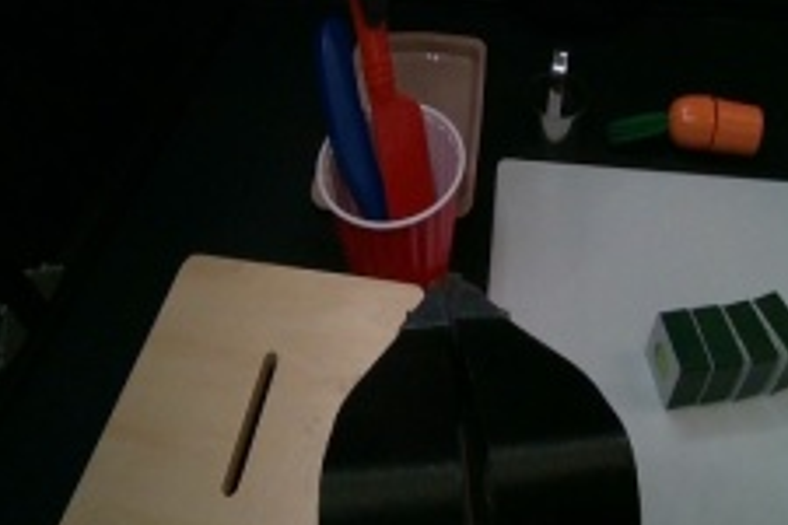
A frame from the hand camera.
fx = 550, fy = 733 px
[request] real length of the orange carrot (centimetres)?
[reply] About 8 cm
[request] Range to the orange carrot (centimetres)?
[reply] About 48 cm
